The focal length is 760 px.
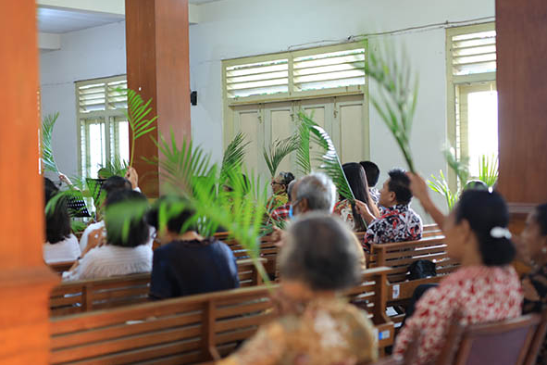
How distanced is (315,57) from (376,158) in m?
1.47

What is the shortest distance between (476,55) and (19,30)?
6654 millimetres

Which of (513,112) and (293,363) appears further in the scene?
(513,112)

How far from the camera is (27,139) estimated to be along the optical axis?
2194 millimetres

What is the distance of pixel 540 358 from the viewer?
281cm

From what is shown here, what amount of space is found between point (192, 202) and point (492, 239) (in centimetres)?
106

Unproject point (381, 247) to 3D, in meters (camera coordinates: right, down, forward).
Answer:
(0.63, 0.38, 4.47)

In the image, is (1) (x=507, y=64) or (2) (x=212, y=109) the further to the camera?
(2) (x=212, y=109)

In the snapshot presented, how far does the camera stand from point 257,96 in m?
10.1

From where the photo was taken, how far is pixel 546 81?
12.8ft

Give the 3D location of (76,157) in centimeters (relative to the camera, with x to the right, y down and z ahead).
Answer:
(-323, -40, 1252)

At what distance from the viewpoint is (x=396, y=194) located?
4798 mm

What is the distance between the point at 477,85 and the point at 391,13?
131 cm

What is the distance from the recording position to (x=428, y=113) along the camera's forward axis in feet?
28.0

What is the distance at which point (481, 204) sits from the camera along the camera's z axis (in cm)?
255

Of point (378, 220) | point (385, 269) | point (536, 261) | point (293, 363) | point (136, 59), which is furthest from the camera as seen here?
point (136, 59)

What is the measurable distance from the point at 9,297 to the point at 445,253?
3331mm

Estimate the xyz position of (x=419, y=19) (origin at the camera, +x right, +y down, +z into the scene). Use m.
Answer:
(1.62, -1.80, 8.50)

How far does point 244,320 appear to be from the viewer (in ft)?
9.76

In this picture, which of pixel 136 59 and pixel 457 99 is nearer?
pixel 136 59

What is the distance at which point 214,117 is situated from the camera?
34.5 ft

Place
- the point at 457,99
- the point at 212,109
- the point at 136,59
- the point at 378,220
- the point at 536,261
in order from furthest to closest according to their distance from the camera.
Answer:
the point at 212,109 > the point at 457,99 > the point at 136,59 > the point at 378,220 > the point at 536,261

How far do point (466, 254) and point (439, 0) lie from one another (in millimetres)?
6262
